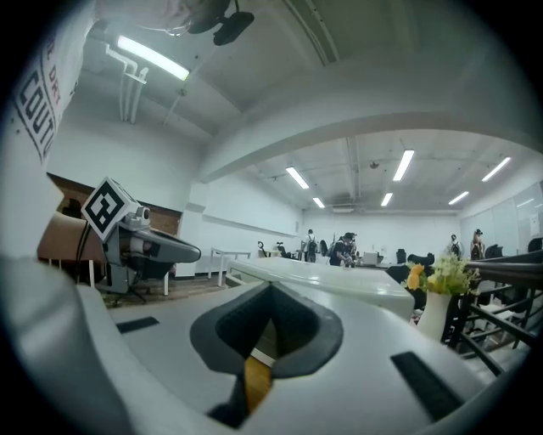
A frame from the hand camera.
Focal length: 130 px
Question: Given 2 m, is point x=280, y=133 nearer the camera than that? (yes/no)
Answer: yes

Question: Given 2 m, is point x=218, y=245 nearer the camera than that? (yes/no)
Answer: no

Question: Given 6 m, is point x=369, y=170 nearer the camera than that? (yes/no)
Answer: yes

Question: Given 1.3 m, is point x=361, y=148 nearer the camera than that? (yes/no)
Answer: no

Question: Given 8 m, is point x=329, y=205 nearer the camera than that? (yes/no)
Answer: yes

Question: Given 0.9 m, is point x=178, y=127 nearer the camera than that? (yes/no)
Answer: no

